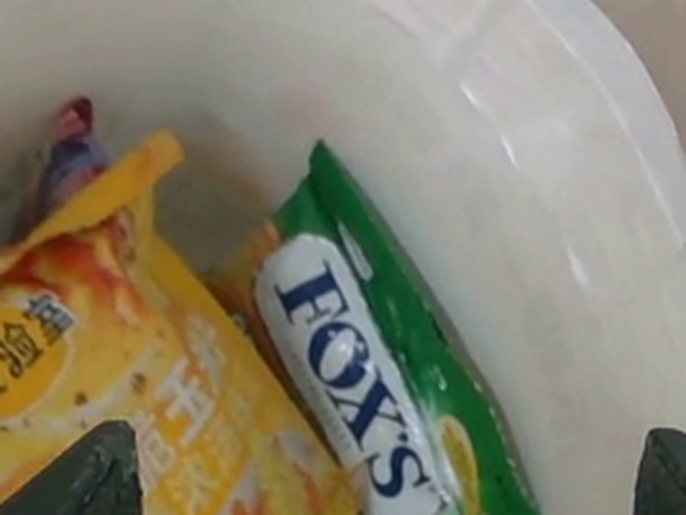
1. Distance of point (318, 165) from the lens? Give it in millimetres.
327 millimetres
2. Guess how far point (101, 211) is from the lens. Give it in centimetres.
22.7 centimetres
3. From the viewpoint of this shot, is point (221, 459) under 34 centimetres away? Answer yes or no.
Yes
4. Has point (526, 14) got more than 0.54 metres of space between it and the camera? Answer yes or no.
No
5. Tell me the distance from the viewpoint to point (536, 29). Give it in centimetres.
23.4 centimetres
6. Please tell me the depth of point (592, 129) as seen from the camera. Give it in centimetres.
23.7 centimetres
